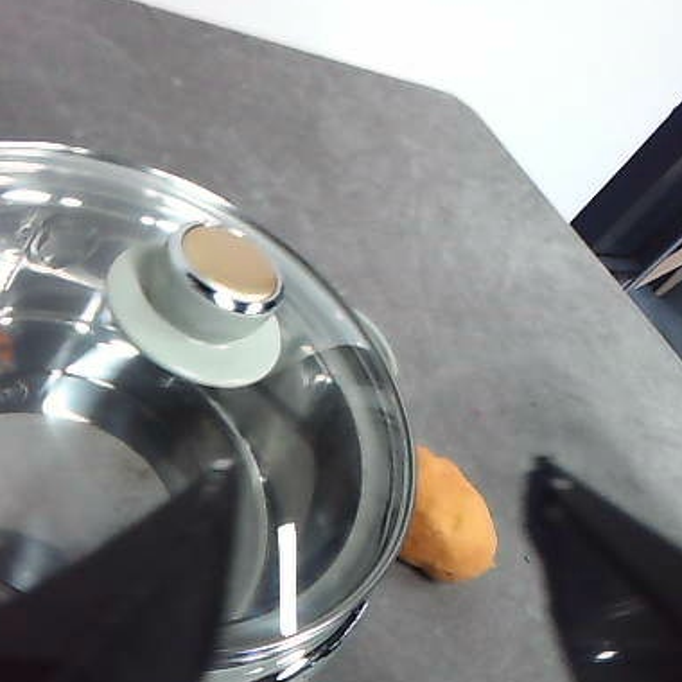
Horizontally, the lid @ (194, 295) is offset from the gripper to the left.
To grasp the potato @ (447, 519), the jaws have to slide right.
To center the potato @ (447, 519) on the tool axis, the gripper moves 0.038m to the right and 0.215m down.
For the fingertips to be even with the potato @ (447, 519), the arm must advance 0.308m.
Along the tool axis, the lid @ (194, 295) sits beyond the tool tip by 0.148m.
